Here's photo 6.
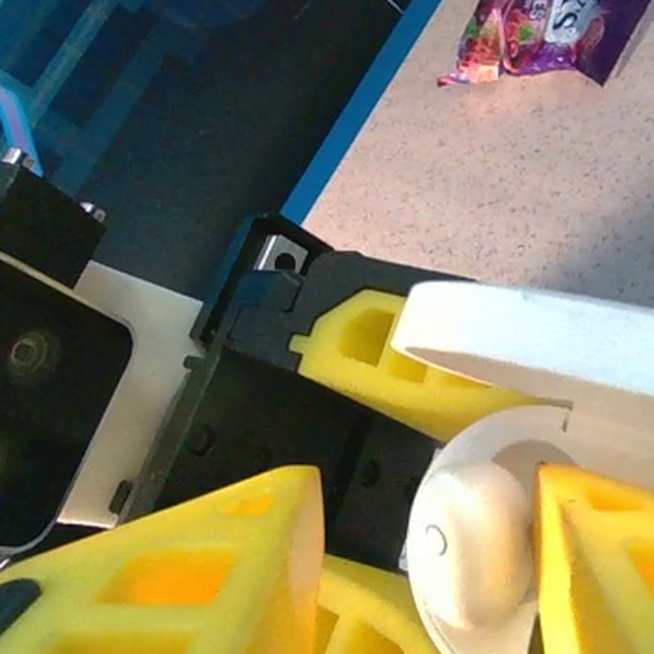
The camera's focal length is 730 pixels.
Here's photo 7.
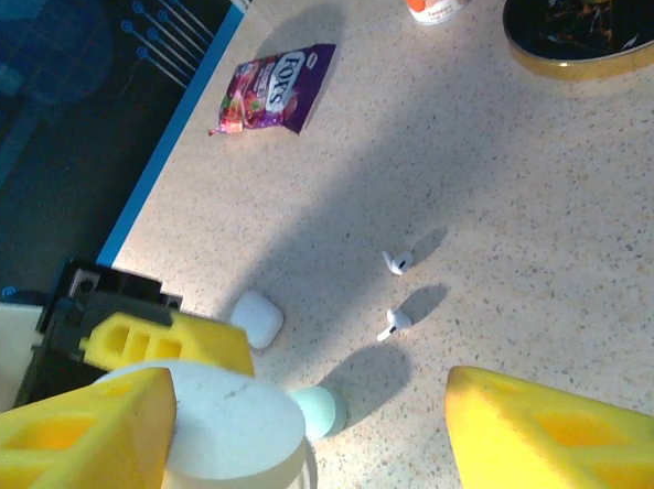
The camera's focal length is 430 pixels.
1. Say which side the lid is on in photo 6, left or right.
right
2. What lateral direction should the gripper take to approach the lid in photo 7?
left
